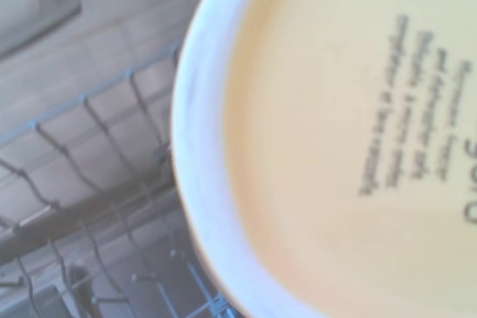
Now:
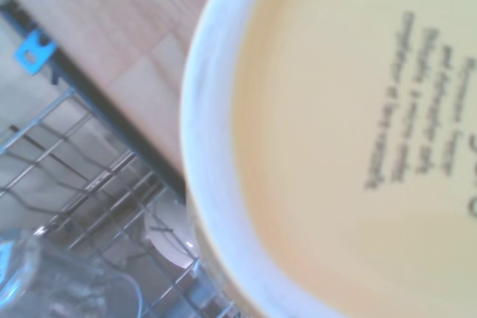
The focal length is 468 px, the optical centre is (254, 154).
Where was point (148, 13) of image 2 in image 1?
out of view
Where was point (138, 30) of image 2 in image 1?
out of view
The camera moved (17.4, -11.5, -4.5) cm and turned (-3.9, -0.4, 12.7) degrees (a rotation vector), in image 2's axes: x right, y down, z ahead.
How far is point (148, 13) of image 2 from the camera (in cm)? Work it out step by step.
Same point in image 1: out of view, so can't triangulate
Depth ~ 24.8 cm
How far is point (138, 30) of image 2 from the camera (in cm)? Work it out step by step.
Same point in image 1: out of view, so can't triangulate
Depth ~ 24.7 cm
